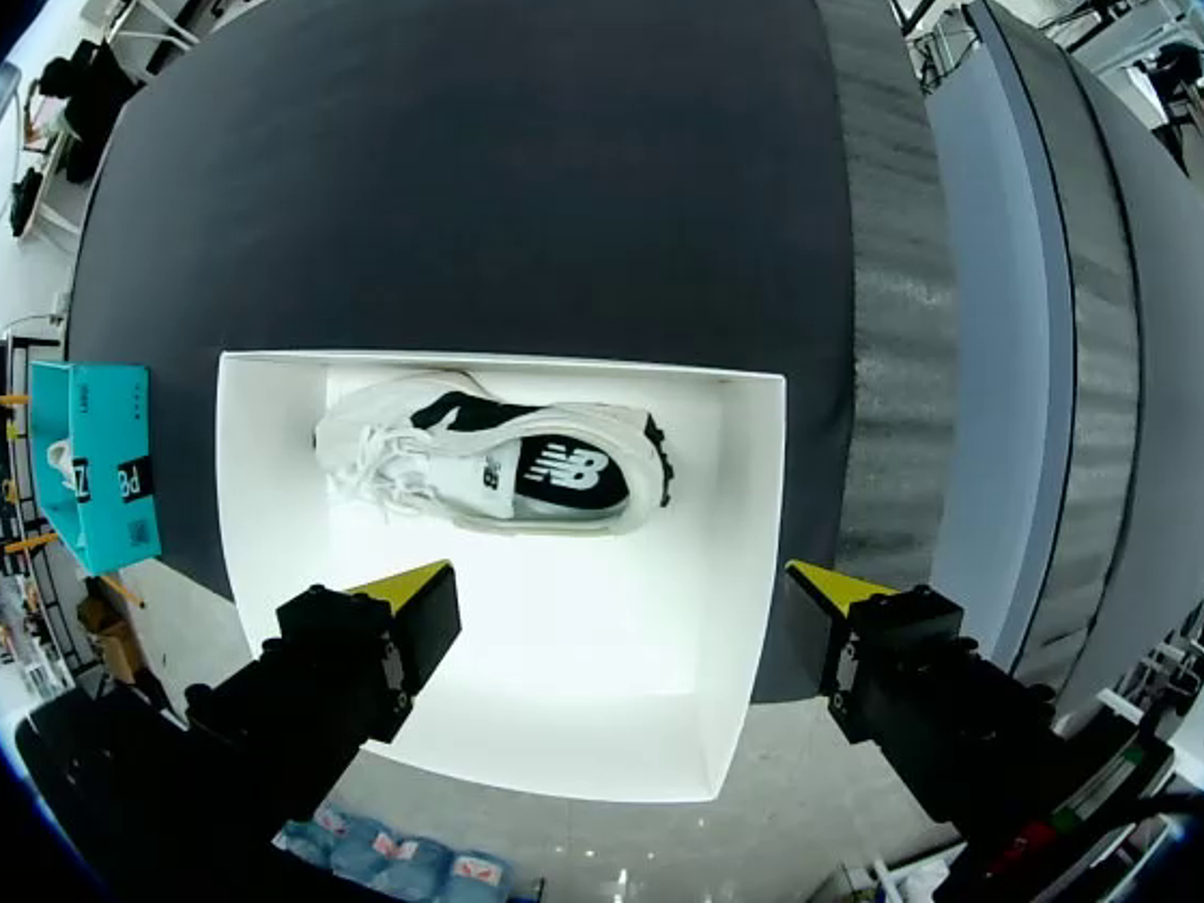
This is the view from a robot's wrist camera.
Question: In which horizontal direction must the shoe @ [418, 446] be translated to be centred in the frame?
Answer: Right.

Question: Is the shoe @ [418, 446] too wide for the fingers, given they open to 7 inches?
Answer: No.

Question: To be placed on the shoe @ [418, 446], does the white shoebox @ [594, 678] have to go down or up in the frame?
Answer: Up.

